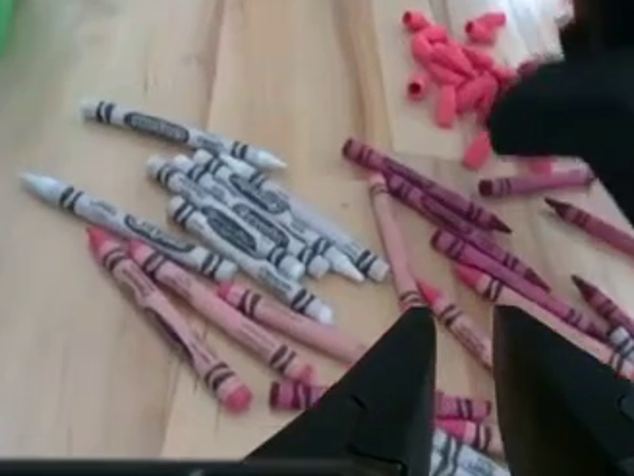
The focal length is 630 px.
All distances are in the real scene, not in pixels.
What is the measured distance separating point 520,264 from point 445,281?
3.8cm

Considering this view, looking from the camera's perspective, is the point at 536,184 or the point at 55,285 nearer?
the point at 55,285

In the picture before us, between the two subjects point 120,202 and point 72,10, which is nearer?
point 120,202

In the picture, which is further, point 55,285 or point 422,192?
point 422,192

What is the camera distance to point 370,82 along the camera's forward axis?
35.6 cm

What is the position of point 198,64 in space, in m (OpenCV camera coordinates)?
(-0.060, -0.089, 0.334)

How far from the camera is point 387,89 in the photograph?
1.168ft

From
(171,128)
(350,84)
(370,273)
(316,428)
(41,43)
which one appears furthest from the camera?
(350,84)

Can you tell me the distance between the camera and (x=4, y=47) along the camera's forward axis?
31.2 centimetres

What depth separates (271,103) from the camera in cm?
32.6

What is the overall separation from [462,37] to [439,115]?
0.10 meters

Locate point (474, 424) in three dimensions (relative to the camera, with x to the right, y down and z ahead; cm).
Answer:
(5.7, 6.7, 22.2)

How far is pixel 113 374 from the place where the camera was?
218 mm

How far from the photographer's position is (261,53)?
35.2cm

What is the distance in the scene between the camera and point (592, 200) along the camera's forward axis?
1.083 ft

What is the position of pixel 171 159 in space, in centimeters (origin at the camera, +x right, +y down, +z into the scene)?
(-6.2, -3.4, 28.7)

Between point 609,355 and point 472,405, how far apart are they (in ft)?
0.24

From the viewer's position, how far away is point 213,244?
0.26 metres

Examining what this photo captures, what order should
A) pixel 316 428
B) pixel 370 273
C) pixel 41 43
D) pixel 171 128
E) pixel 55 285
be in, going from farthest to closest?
1. pixel 41 43
2. pixel 171 128
3. pixel 370 273
4. pixel 55 285
5. pixel 316 428

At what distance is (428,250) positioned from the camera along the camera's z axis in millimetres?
282

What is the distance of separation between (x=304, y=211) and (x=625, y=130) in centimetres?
13.7

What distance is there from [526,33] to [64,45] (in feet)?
0.99
